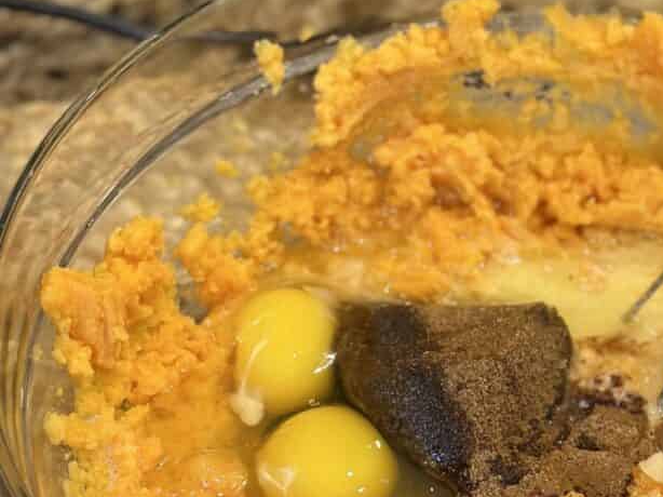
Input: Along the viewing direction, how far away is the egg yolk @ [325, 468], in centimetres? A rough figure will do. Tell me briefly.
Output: Somewhere near 54 centimeters.
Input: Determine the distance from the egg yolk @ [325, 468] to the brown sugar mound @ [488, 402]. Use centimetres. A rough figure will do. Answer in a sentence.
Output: It comes to 4 centimeters.
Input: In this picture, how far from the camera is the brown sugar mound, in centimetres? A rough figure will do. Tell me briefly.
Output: Roughly 55 centimeters from the viewpoint.
